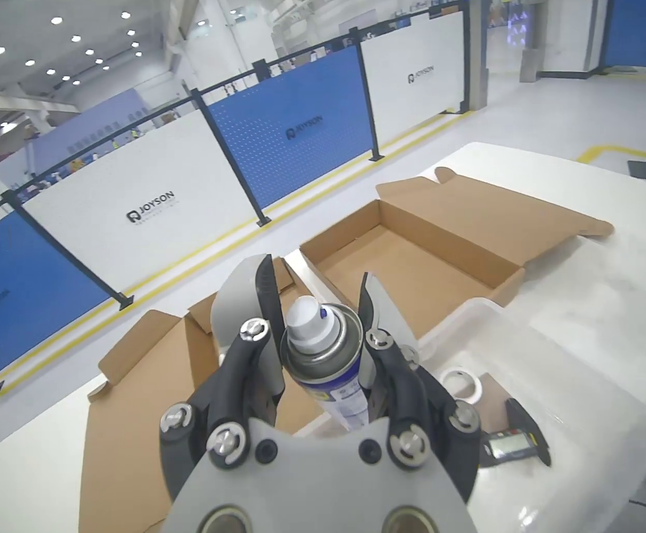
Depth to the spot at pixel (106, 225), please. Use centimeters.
186.4 cm.
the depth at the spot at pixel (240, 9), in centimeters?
251.7 cm.
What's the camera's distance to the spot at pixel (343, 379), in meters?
0.110 m.
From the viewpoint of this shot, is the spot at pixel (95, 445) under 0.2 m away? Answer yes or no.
No.
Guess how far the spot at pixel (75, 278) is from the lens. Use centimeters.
189.4 cm.
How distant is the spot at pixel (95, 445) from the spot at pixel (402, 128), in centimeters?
331.2 cm.
